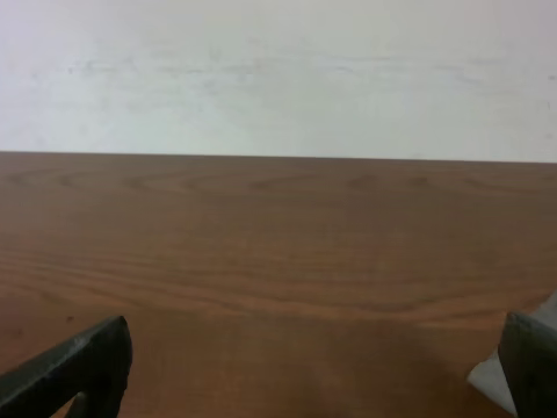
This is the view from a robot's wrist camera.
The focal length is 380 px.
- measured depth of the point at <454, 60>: 48.0 centimetres
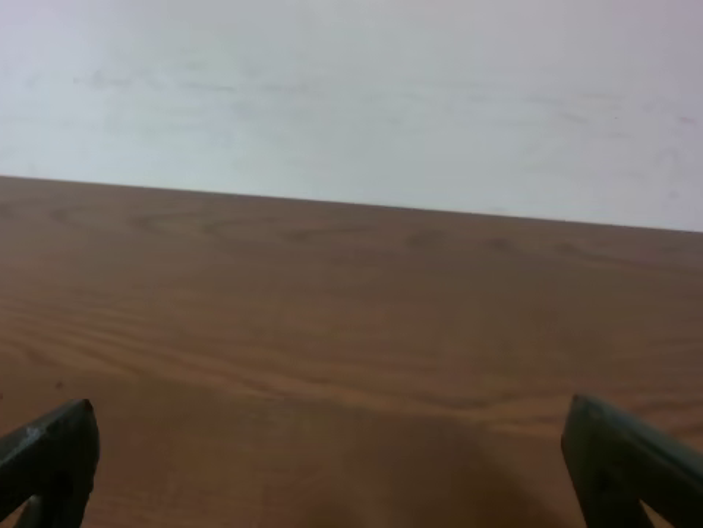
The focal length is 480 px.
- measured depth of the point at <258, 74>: 54.5 centimetres
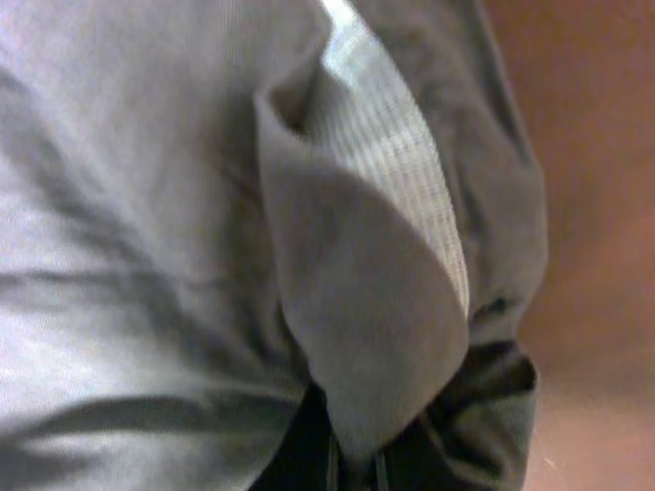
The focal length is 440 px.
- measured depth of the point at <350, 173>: 9.3 centimetres
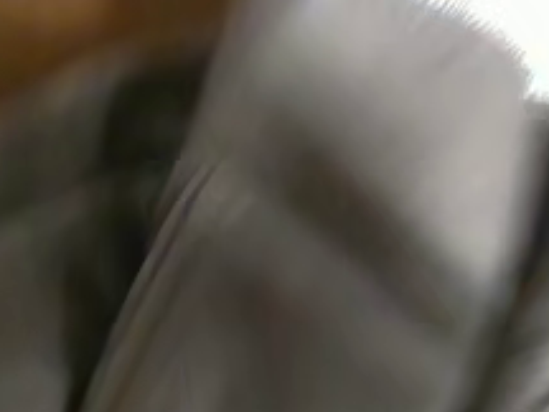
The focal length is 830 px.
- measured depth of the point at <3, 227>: 17.2 centimetres
